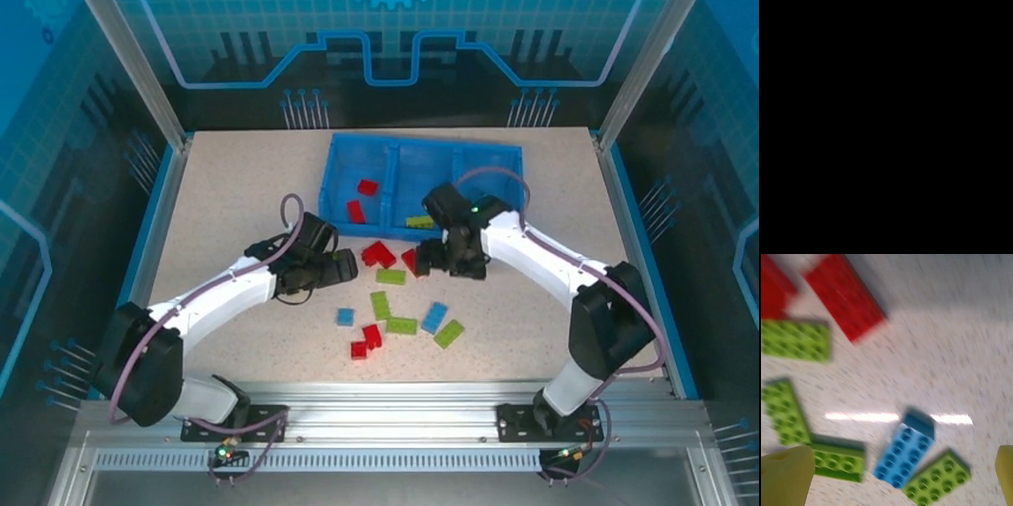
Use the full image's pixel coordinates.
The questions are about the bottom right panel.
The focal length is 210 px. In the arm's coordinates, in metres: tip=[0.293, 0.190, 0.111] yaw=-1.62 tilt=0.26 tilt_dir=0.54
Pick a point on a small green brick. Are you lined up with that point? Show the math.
Small green brick: pixel (936, 481)
Going straight down, the gripper lands at: (919, 389)
Offset right in the picture ≈ 0.016 m
Offset up in the picture ≈ -0.087 m
Picture right, in the arm's axes = (cos(yaw), sin(yaw)) = (cos(-1.62), sin(-1.62)) = (-0.049, -0.999)
Picture up, in the arm's axes = (-sin(yaw), cos(yaw)) = (0.999, -0.049)
Move = offset right × picture right + offset up × picture up = 0.016 × (-0.049, -0.999) + (-0.087) × (0.999, -0.049) = (-0.088, -0.012) m
Goal = tip + move = (0.293, 0.190) + (-0.088, -0.012) = (0.205, 0.178) m
Distance to move = √((-0.088)² + (-0.012)²) = 0.089 m
Lined up (within 0.02 m)? 0.089 ≥ 0.02, so no
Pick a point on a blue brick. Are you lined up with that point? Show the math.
Blue brick: pixel (903, 453)
Going straight down, the gripper lands at: (919, 389)
Offset right in the picture ≈ -0.013 m
Offset up in the picture ≈ -0.054 m
Picture right, in the arm's axes = (cos(yaw), sin(yaw)) = (cos(-1.62), sin(-1.62)) = (-0.049, -0.999)
Picture up, in the arm's axes = (-sin(yaw), cos(yaw)) = (0.999, -0.049)
Move = offset right × picture right + offset up × picture up = -0.013 × (-0.049, -0.999) + (-0.054) × (0.999, -0.049) = (-0.053, 0.016) m
Goal = tip + move = (0.293, 0.190) + (-0.053, 0.016) = (0.240, 0.206) m
Distance to move = √((-0.053)² + 0.016²) = 0.055 m
Lined up (within 0.02 m)? 0.055 ≥ 0.02, so no
